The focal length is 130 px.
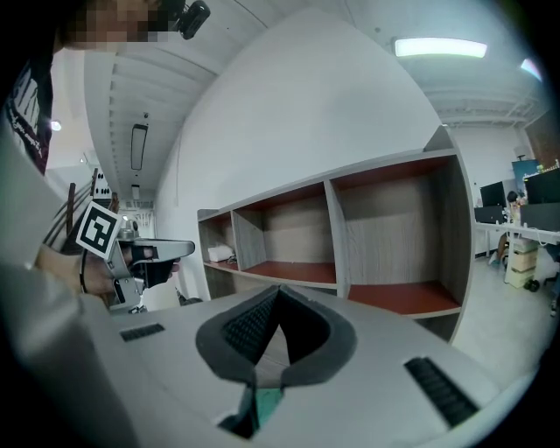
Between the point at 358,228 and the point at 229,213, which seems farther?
the point at 229,213

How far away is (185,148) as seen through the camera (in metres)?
1.142

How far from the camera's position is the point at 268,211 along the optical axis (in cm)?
49.5

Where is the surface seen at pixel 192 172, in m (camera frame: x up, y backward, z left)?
(0.413, -0.955, 0.728)

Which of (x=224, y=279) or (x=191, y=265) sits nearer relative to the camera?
(x=224, y=279)

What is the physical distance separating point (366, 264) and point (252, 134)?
0.659m

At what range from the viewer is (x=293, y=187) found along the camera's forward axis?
0.281m

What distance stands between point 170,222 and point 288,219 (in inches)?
75.82

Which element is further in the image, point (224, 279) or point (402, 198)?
point (224, 279)

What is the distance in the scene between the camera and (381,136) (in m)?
0.262

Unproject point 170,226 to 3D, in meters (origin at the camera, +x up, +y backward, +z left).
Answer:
(-0.058, -1.578, 1.572)

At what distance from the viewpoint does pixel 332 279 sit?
25.6 centimetres

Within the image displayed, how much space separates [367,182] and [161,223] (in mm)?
3228

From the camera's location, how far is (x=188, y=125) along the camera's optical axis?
3.734ft

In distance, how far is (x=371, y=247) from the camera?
30.0 cm

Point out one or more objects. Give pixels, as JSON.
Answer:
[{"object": "teal book", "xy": [268, 402]}]

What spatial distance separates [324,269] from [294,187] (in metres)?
0.220

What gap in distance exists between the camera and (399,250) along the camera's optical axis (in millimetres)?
259
